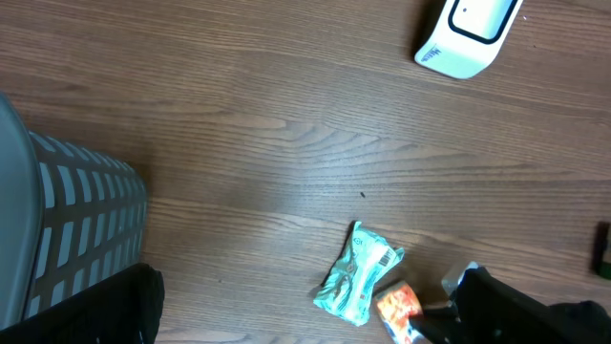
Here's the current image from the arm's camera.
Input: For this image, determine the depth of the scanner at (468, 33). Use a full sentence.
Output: The camera depth at the scanner at (468, 33) is 14.7 inches.
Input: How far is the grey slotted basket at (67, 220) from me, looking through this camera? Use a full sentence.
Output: The grey slotted basket at (67, 220) sits 7.3 inches from the camera.
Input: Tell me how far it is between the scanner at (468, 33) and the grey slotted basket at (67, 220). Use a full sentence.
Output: The real-world distance between the scanner at (468, 33) and the grey slotted basket at (67, 220) is approximately 17.2 inches.
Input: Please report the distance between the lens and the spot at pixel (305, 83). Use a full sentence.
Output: Looking through the camera, the spot at pixel (305, 83) is about 16.4 inches away.
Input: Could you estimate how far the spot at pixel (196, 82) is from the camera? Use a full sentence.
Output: Relative to the camera, the spot at pixel (196, 82) sits at a depth of 15.6 inches.
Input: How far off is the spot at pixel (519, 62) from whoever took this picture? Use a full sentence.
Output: From the viewpoint of this photo, the spot at pixel (519, 62) is 18.1 inches away.
